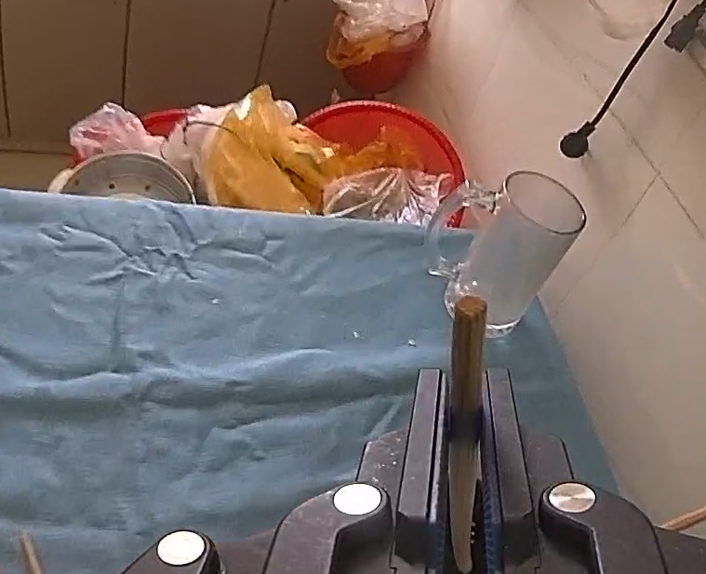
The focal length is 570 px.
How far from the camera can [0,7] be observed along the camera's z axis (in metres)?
1.13

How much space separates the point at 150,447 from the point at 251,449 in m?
0.08

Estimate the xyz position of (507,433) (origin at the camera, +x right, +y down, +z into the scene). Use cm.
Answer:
(2.7, 2.7, 9.8)

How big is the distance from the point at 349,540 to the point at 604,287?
2.158 feet

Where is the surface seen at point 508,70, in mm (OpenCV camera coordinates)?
(249, -358, 871)

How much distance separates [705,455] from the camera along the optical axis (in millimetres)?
492

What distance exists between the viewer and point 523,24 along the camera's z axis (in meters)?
0.82

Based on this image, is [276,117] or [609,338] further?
[276,117]

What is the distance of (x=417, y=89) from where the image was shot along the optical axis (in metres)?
1.25

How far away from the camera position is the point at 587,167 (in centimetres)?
68.4

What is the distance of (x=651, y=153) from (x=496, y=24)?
46.6cm

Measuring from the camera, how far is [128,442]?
39.6 centimetres

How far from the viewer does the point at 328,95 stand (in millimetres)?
1514

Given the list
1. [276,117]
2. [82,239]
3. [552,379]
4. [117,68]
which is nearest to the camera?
[82,239]

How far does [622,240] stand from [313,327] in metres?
0.38

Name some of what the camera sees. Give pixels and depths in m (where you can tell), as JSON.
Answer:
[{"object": "empty glass mug", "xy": [516, 251]}, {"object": "blue cloth", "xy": [98, 363], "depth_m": 0.429}, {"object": "wooden chopstick", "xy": [467, 363], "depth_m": 0.110}]

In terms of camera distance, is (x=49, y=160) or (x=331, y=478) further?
(x=49, y=160)

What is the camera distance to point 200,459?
40.5 centimetres
